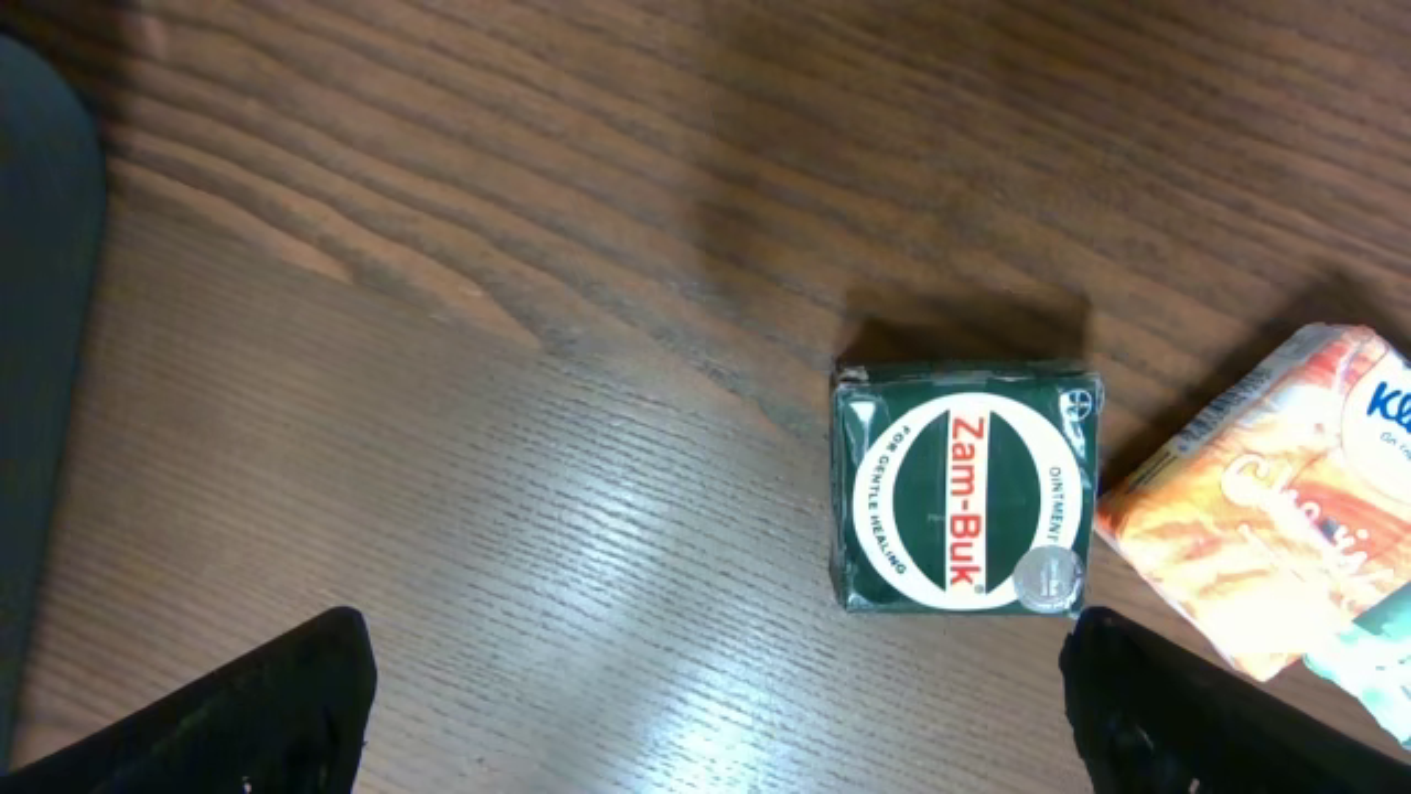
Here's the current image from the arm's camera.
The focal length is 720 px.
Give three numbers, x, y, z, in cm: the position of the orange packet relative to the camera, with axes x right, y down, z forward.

(12.8, 2.8, 16.6)

